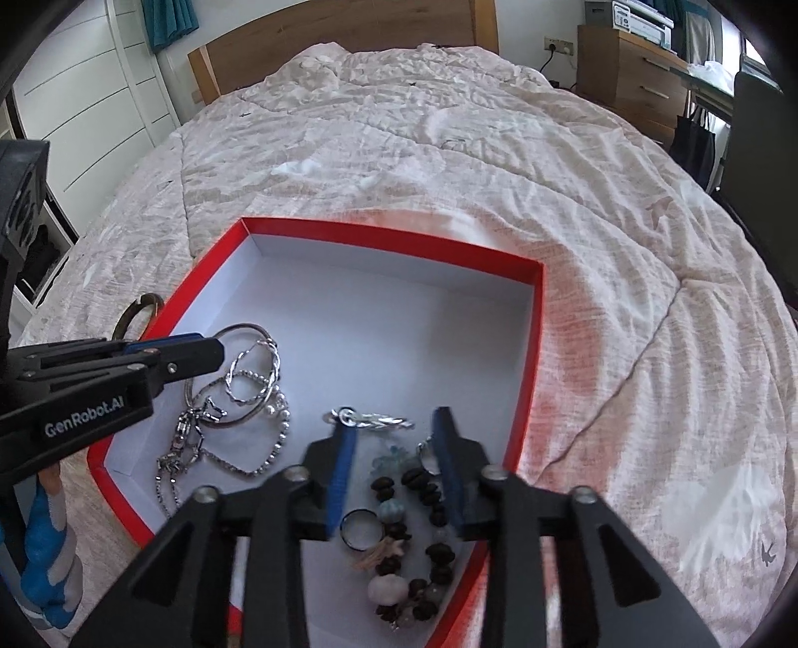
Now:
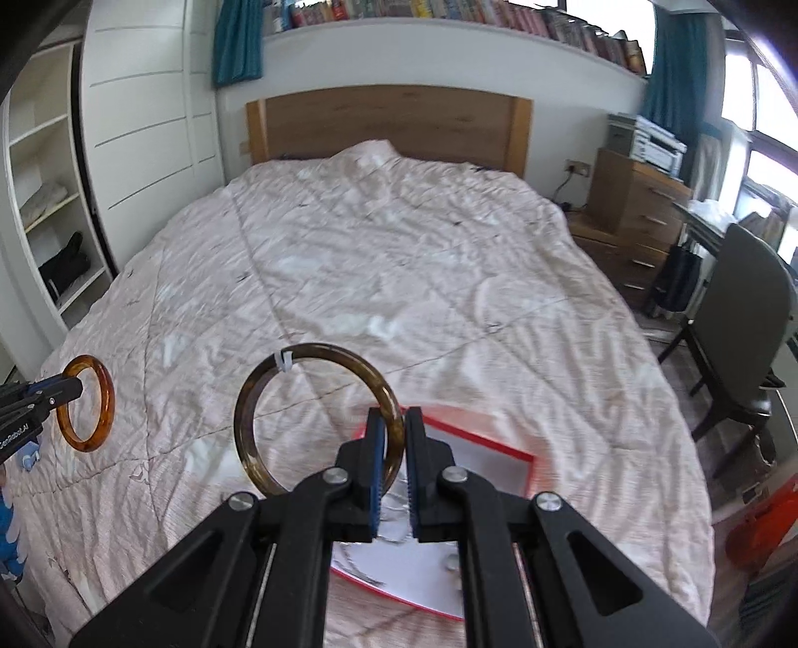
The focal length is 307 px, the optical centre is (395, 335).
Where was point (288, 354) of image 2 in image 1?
moved
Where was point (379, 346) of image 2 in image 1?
[281, 182]
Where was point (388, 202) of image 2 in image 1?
[336, 87]
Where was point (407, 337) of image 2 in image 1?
[325, 168]
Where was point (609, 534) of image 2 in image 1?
[719, 445]
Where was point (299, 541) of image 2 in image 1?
on the gripper
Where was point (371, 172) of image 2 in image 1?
[318, 69]
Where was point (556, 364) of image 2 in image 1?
[554, 166]
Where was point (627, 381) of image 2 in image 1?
[669, 190]
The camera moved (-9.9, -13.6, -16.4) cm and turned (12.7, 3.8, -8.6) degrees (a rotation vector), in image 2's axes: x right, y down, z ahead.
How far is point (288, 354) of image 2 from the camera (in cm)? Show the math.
Match in image 1: it moved, so can't triangulate
Depth ≈ 12.3 cm
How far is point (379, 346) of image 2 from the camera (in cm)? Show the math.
Match in image 1: (281, 182)
Lens distortion: too large to triangulate
Depth ≈ 47.8 cm
